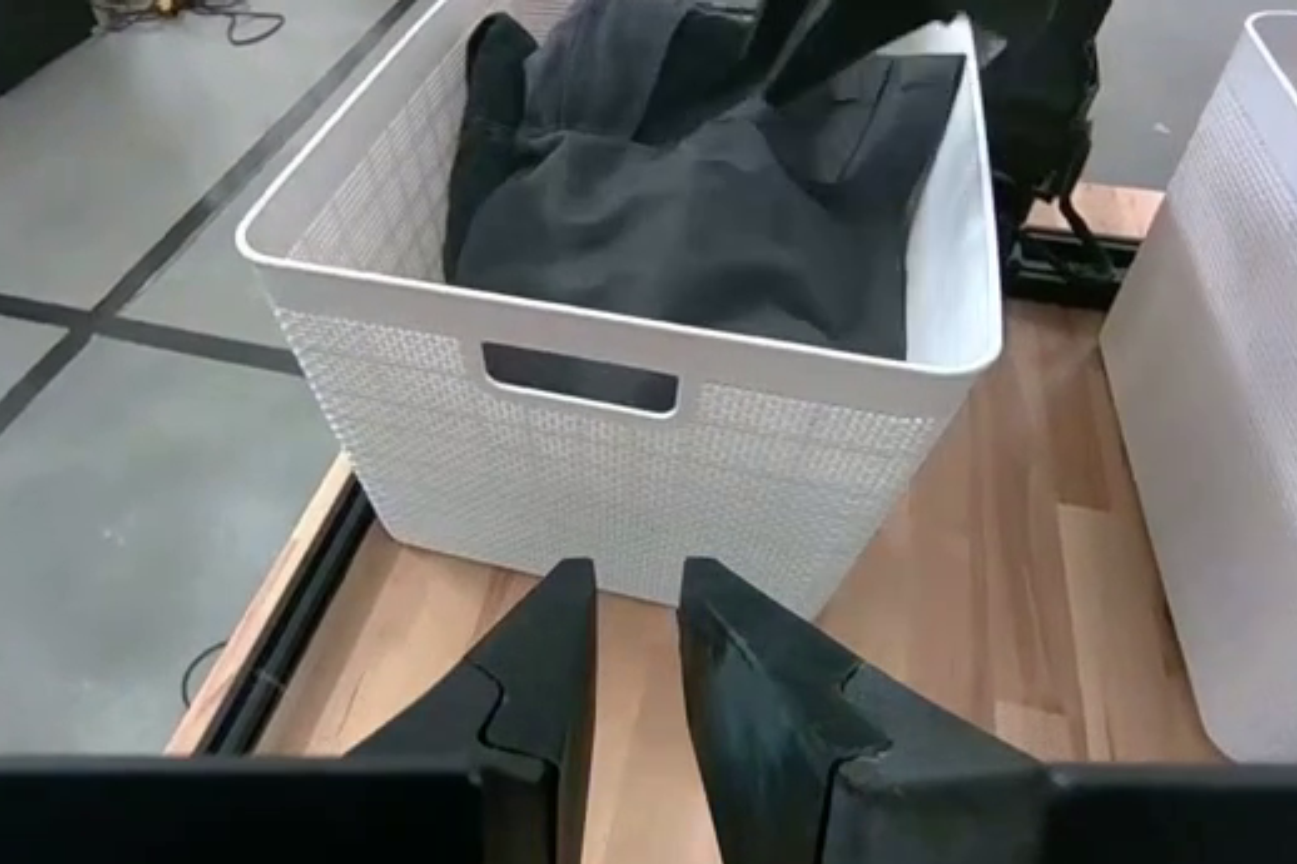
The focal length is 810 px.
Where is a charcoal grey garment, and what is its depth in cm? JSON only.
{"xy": [697, 211], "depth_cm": 42.9}
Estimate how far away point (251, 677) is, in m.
0.427
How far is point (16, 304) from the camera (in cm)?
206.8
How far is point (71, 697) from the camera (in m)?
1.375
